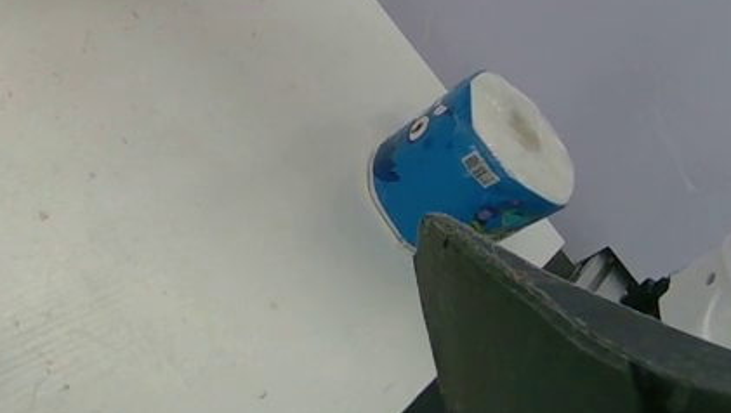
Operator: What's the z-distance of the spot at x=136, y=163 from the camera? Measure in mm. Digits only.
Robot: 427
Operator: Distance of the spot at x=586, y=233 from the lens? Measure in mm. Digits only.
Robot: 799
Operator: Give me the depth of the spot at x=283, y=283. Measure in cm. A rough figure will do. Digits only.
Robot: 46
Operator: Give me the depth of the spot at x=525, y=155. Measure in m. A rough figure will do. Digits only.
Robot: 0.54
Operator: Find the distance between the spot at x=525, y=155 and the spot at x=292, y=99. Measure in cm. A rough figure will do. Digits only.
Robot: 17
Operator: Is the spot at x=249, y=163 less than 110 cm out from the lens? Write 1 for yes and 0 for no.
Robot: 1
